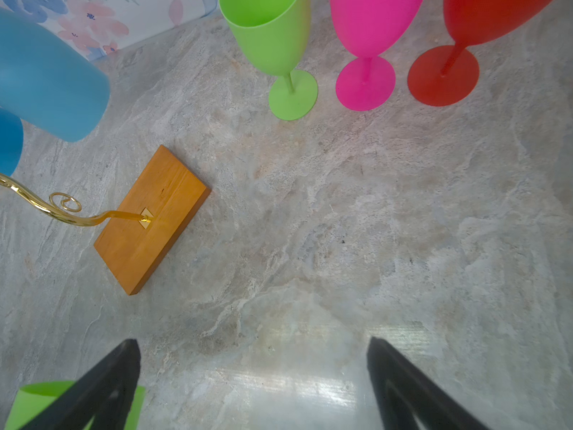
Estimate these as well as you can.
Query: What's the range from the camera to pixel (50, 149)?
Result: Approximately 46.9 centimetres.
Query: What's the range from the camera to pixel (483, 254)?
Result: Approximately 30.2 centimetres.
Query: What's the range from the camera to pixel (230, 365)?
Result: Approximately 33.7 centimetres.
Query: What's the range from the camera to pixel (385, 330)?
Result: Approximately 30.9 centimetres.
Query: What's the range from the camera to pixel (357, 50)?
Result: Approximately 25.7 centimetres.
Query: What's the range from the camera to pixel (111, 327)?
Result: Approximately 38.2 centimetres.
